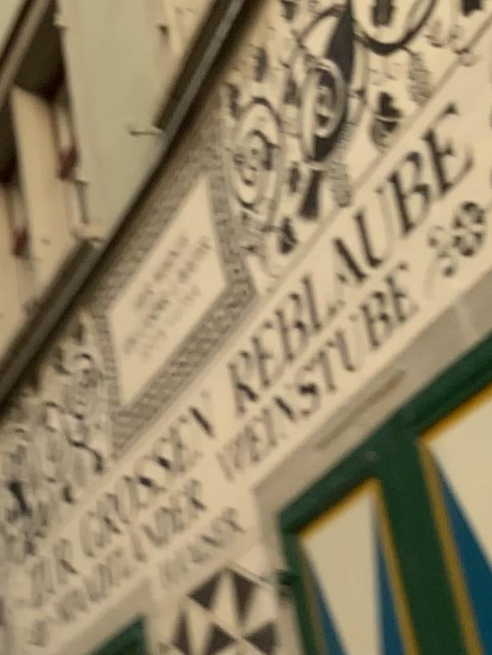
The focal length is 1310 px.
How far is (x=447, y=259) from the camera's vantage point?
10.6 ft

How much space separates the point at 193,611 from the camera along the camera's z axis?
4515 millimetres

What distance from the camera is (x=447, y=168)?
3248mm

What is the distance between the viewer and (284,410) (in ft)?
13.1

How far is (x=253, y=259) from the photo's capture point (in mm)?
4239

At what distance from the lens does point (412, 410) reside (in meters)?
3.34

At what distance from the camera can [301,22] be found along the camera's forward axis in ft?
12.9

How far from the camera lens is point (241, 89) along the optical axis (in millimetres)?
4358
